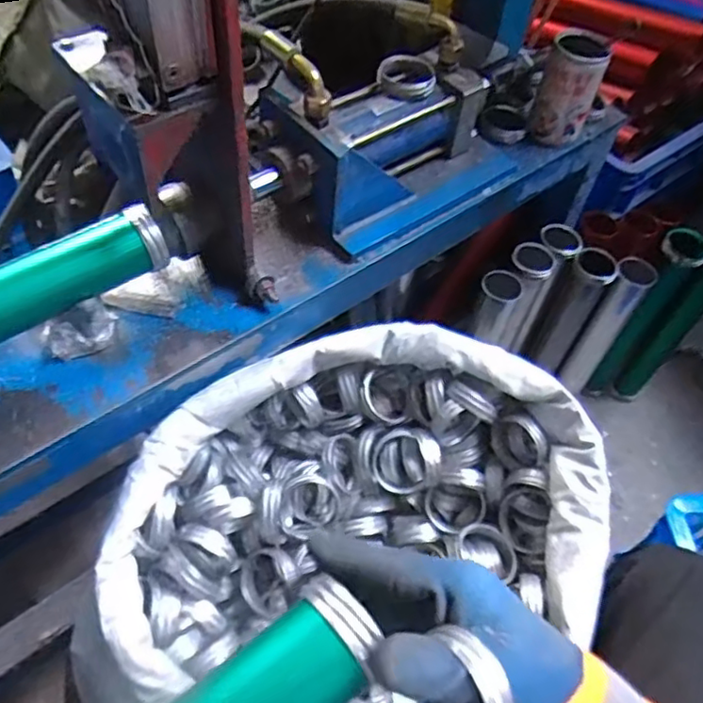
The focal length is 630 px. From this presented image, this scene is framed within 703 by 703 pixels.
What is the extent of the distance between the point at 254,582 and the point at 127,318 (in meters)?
0.264

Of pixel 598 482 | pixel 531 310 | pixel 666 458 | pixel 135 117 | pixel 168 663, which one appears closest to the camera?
pixel 135 117

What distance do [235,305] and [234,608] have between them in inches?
11.09

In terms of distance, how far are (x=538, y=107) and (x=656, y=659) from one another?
1.890ft

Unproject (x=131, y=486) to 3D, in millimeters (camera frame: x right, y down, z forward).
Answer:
(-180, 111, 515)

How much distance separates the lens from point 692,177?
100.2 centimetres

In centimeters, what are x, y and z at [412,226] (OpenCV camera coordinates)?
(6.3, -12.9, 64.9)

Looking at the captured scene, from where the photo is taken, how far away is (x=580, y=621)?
484mm

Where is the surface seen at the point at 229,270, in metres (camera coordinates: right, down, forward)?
(-0.111, -0.073, 0.572)

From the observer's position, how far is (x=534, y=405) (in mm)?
574

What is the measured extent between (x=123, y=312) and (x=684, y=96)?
0.917 meters

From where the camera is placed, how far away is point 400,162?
2.135 ft

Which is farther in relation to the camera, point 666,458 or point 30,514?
point 666,458

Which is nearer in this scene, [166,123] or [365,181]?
[166,123]

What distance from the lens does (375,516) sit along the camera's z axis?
2.075 feet

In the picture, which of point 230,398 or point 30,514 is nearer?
point 230,398

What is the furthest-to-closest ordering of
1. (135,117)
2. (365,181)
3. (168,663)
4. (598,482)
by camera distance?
(365,181)
(598,482)
(168,663)
(135,117)

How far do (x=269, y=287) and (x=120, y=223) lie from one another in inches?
5.32

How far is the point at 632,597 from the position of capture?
49.1cm

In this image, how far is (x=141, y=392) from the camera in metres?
0.511

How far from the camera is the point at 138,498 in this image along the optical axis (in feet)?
1.690

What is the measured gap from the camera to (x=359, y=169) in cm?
57.1

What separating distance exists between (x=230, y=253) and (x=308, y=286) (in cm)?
8.0
